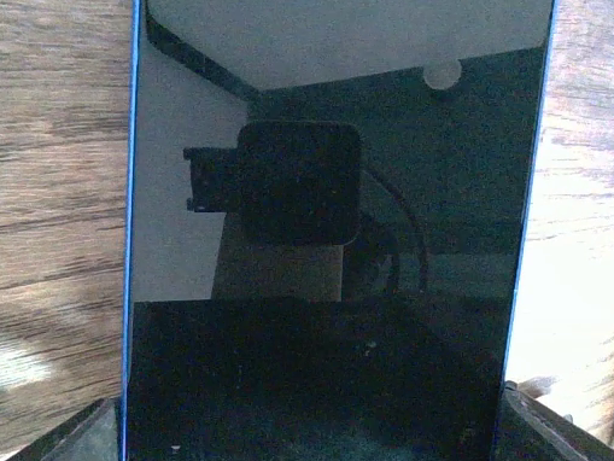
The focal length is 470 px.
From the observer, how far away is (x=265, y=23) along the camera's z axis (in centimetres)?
7.9

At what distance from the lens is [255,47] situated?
0.08 m

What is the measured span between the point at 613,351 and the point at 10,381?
0.24 metres

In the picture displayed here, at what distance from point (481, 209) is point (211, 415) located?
6.2 cm

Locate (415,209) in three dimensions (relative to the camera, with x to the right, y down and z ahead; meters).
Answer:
(0.019, -0.004, 0.084)

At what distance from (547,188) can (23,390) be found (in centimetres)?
16.2

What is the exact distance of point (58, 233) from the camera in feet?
0.29

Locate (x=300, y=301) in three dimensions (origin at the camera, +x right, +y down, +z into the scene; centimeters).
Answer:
(-0.1, 1.3, 8.4)

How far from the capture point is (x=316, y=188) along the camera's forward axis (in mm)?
82

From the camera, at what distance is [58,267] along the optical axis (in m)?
0.09

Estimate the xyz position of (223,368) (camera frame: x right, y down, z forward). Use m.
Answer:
(-0.015, 0.025, 0.084)

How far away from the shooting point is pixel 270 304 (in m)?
0.08

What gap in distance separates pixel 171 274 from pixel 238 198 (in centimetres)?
1.8

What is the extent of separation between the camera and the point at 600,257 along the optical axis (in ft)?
0.63

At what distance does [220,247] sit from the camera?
8.2cm

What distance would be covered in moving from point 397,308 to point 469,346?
1.6 centimetres

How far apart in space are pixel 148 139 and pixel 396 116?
0.138 ft

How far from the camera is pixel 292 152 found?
8.1 centimetres
